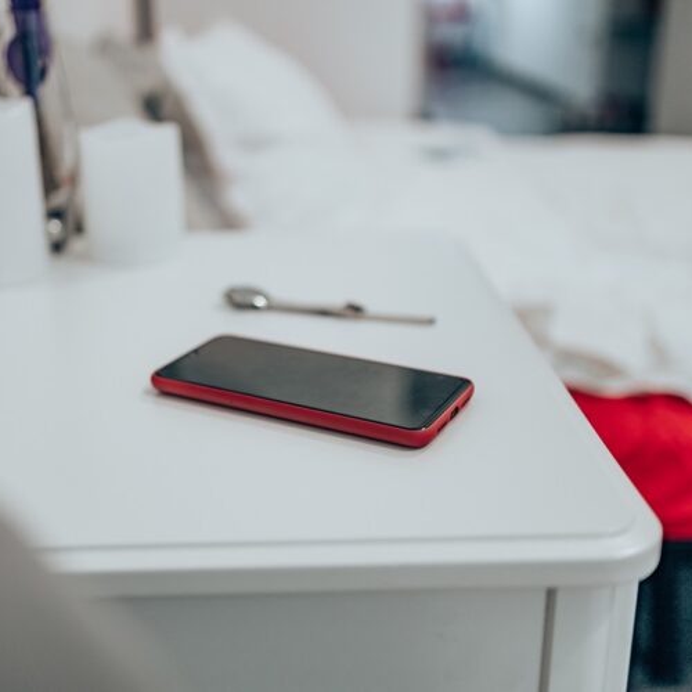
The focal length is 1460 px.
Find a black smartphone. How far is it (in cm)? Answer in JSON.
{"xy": [319, 389], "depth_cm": 71.5}
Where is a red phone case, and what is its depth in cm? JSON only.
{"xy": [314, 414], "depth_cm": 69.5}
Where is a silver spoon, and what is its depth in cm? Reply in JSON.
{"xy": [348, 309], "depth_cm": 83.7}
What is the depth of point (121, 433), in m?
0.698
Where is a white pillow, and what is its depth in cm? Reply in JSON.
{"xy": [245, 89], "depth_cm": 163.8}
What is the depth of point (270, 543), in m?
0.620
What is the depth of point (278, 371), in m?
0.739
